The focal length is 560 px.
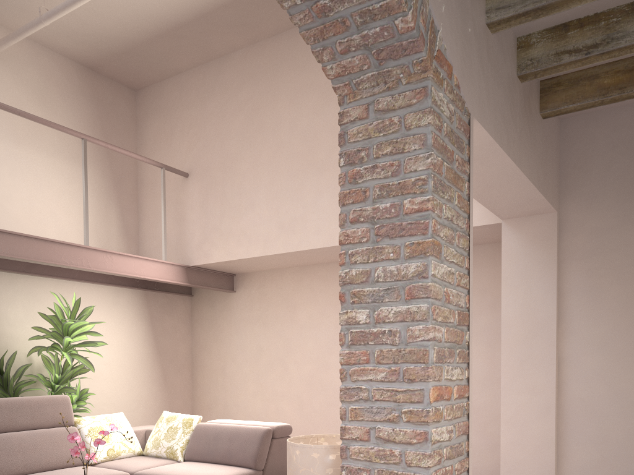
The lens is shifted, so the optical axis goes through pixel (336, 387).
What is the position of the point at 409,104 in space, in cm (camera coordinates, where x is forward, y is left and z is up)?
(206, -27, 104)

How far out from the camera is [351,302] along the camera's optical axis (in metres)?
2.22

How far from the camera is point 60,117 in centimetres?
554

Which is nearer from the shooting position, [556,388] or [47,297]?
[556,388]

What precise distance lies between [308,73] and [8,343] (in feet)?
11.9

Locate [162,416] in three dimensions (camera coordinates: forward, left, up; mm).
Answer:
(5035, 1557, -263)

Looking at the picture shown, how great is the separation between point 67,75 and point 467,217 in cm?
515

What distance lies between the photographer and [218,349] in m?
6.69

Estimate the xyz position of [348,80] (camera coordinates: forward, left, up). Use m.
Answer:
(2.14, -0.05, 1.17)

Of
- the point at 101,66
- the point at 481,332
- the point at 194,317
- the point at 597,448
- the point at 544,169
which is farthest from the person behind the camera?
the point at 194,317

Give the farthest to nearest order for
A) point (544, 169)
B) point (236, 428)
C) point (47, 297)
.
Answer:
point (47, 297), point (236, 428), point (544, 169)

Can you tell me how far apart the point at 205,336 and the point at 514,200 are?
13.9 ft

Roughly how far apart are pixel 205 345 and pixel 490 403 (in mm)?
3528

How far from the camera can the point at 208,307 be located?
22.2ft

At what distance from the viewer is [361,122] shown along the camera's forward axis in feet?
7.13

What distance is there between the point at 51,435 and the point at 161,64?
3942 mm

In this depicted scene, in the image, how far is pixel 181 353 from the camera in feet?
22.3

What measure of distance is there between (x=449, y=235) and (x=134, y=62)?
5.08 m

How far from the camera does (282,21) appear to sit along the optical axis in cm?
502

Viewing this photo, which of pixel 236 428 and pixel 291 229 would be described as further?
pixel 291 229

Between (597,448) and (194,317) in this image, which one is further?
(194,317)

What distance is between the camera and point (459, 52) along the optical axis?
87.8 inches

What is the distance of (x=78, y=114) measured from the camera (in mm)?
5705
